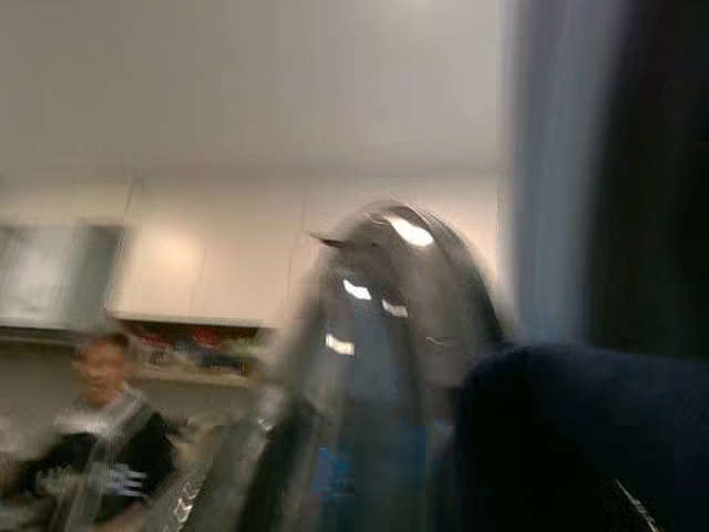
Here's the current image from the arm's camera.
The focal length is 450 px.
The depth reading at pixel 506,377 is 0.080 m.
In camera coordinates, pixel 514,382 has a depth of 0.079 m.
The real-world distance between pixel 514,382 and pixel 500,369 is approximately 0.003 m.
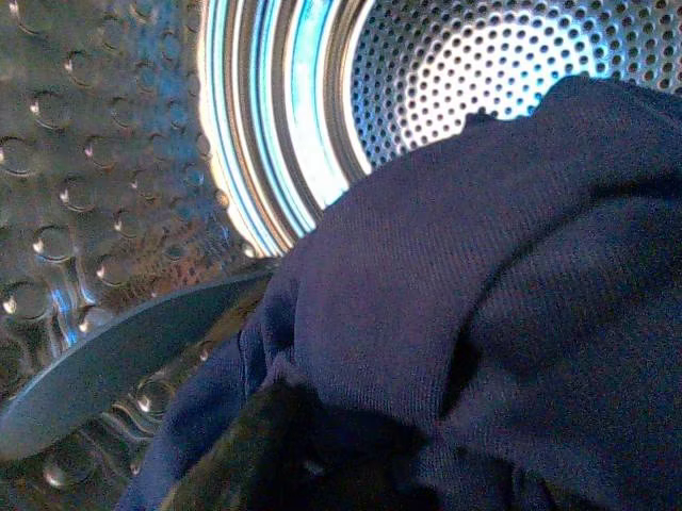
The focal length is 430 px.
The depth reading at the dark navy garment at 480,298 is 0.058 m.
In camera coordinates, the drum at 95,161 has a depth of 0.321 m.
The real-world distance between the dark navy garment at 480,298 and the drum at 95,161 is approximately 0.340 m.
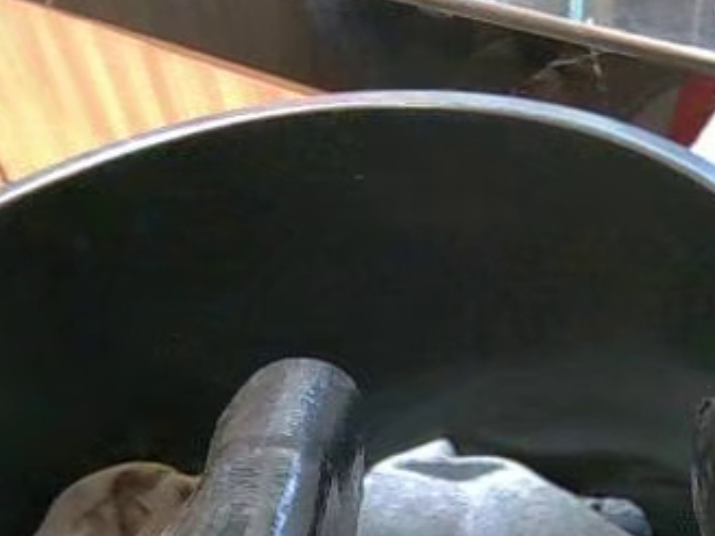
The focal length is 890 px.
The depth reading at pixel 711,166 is 0.220 m.
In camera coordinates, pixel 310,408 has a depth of 0.083 m.
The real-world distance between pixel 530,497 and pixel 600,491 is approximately 0.028 m.
